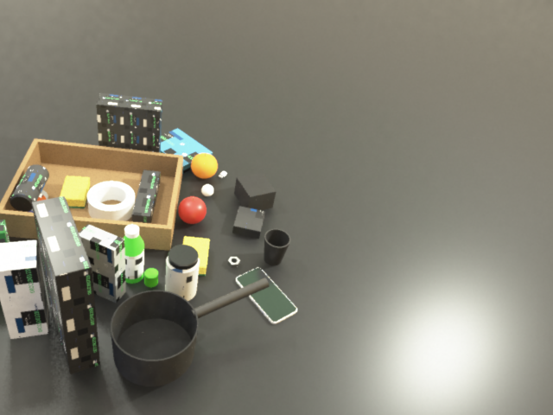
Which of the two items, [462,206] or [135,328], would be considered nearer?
[135,328]

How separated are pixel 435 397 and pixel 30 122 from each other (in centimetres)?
136.9

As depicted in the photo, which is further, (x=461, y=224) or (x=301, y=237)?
(x=461, y=224)

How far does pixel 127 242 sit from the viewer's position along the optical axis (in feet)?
3.87

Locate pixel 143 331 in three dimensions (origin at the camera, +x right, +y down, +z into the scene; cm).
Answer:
(-28.4, 26.6, 115.8)

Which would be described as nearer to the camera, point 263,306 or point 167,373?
point 167,373

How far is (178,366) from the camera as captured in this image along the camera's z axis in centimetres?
106.0

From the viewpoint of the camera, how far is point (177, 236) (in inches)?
54.73

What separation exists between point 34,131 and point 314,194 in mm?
856

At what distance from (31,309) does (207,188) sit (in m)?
0.59

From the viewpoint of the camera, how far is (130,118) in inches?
56.97

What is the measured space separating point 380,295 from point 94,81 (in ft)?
4.03

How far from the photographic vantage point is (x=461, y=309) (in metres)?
1.36

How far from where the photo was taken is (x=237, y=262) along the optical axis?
133.8 cm

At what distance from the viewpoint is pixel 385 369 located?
1.19m

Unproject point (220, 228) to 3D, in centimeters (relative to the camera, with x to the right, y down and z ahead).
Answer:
(-14.9, 5.7, 143.7)

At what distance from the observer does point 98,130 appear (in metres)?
1.47
